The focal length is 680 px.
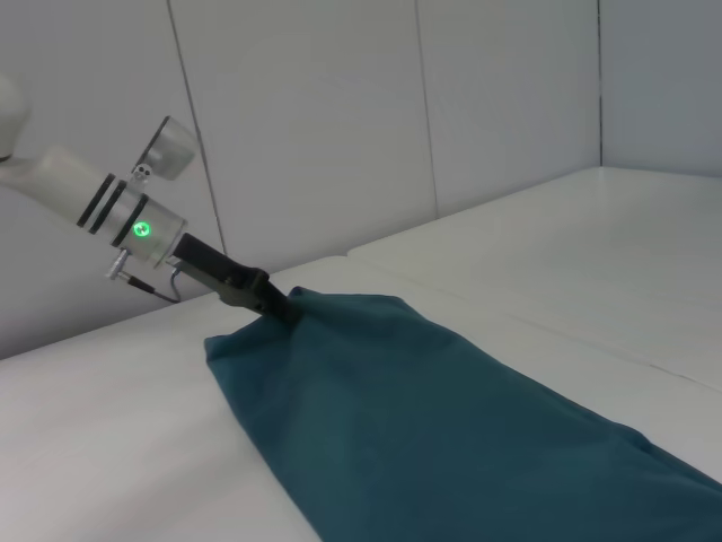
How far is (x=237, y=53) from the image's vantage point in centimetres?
94.4

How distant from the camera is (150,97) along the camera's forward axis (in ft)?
2.959

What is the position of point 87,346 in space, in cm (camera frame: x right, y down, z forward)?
(-35.6, 9.3, 87.6)

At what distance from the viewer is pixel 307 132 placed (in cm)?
103.0

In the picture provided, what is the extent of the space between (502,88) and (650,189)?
303 mm

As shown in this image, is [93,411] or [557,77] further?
[557,77]

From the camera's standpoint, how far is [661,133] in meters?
1.215

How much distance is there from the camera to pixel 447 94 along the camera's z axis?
1.141 meters

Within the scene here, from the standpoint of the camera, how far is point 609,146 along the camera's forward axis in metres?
1.314

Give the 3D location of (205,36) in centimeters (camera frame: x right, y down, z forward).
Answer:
(-21.5, -31.4, 91.6)

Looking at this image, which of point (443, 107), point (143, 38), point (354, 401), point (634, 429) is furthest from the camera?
point (443, 107)

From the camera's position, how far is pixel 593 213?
1093 millimetres

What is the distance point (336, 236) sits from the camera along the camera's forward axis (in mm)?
1105

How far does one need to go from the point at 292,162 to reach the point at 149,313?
303 mm

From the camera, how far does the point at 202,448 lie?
0.611 meters

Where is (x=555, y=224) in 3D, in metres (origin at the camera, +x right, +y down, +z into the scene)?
(0.294, -0.076, 1.072)

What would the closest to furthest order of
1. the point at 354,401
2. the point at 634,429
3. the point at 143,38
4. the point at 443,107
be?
the point at 634,429
the point at 354,401
the point at 143,38
the point at 443,107

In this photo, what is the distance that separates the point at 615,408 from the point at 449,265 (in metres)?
0.419

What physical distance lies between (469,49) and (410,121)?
161 millimetres

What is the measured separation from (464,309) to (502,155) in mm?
514

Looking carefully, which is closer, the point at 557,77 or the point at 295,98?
the point at 295,98

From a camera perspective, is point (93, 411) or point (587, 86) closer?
point (93, 411)

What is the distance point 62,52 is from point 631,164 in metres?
0.976
